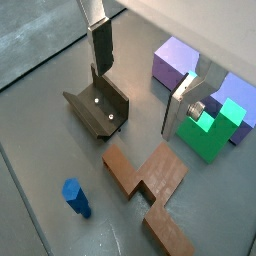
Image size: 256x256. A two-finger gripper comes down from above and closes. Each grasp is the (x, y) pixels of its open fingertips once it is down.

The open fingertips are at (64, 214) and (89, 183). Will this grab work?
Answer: Yes

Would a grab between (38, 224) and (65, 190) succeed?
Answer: No

